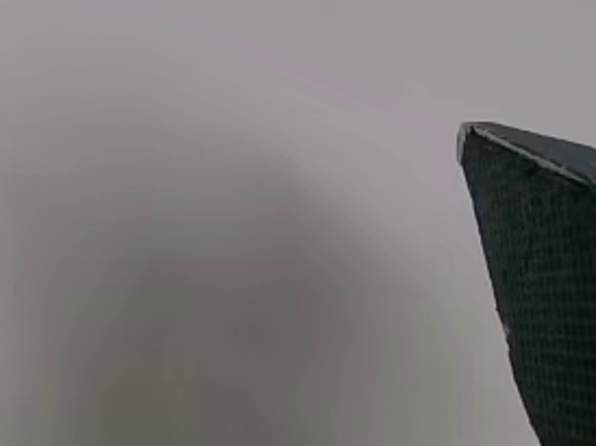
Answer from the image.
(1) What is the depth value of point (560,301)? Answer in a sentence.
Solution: I'd estimate 8.5 cm.
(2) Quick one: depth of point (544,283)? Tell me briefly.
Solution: Roughly 8.9 cm from the viewpoint.
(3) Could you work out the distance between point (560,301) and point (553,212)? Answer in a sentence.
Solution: It comes to 0.8 cm.
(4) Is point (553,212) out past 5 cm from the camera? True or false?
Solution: true
